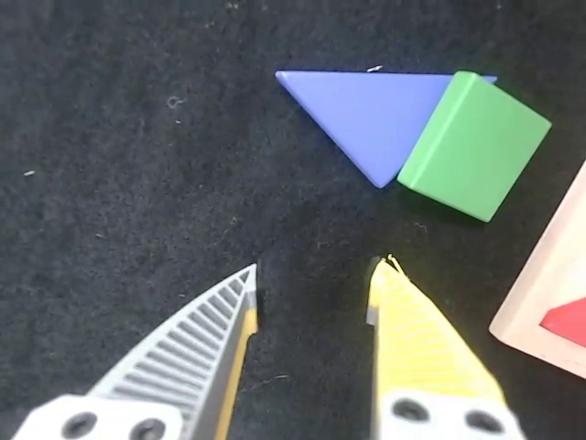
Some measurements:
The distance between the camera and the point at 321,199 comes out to 13.8 centimeters.
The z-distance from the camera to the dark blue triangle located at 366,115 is 12.6 centimeters.
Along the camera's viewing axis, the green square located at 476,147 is 12.1 centimeters out.
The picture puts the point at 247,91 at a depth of 13.1 centimeters.
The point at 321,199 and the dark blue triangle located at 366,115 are 3.0 centimeters apart.
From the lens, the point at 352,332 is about 14.8 centimeters away.
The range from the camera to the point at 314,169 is 13.6 centimeters.
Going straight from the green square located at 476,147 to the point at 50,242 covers 13.9 centimeters.
